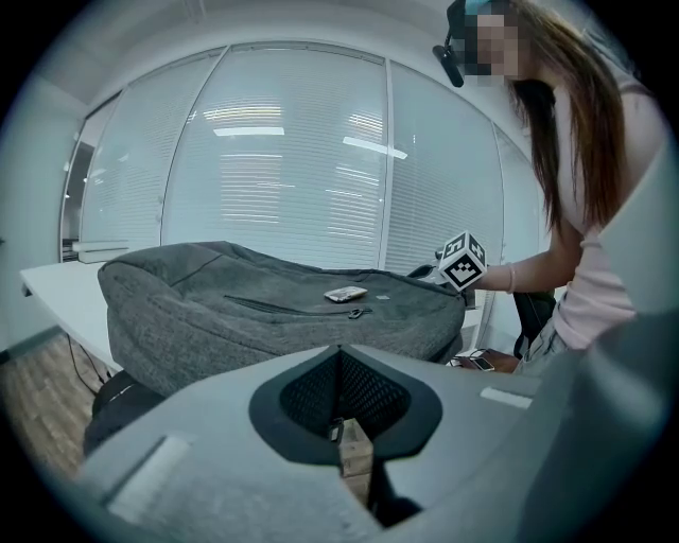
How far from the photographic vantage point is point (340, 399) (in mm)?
98

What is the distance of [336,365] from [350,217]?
2.282 ft

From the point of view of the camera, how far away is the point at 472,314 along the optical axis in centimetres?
83.2

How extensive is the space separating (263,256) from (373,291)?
0.256m

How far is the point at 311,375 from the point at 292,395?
0.016 meters

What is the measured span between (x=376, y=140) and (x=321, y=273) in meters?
0.769

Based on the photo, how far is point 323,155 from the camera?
651mm

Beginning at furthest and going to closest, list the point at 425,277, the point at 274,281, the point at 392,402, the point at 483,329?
the point at 483,329
the point at 425,277
the point at 274,281
the point at 392,402

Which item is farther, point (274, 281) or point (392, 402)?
point (274, 281)

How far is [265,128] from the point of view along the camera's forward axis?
1.881ft

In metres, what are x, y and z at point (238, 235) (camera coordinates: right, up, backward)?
(-0.449, 0.145, -0.634)

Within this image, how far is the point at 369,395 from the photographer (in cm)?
7.5

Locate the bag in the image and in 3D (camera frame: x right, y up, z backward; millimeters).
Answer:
(265, 309), at (-75, -41, -151)

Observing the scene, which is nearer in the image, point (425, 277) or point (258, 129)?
point (425, 277)

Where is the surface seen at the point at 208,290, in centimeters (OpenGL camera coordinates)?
(-13.1, -2.1, -13.3)

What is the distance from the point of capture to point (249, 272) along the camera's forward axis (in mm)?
209

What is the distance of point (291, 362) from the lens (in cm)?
8.3

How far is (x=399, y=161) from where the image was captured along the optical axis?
71.4 cm
